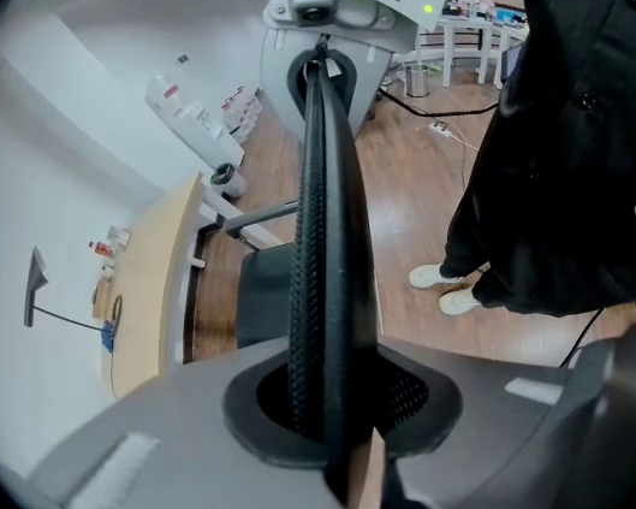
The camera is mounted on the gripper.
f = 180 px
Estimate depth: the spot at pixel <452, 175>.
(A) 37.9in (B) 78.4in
A
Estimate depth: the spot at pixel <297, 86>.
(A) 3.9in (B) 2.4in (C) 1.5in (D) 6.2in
A
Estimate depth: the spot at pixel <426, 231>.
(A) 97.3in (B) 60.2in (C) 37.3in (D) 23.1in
C
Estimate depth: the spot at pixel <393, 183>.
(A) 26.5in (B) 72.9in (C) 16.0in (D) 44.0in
D
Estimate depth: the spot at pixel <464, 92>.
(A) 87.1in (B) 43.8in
B
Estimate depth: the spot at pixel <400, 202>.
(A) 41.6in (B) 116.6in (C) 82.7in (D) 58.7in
A
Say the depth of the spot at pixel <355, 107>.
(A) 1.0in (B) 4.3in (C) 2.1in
B
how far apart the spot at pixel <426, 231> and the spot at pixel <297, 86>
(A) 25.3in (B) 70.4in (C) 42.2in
C
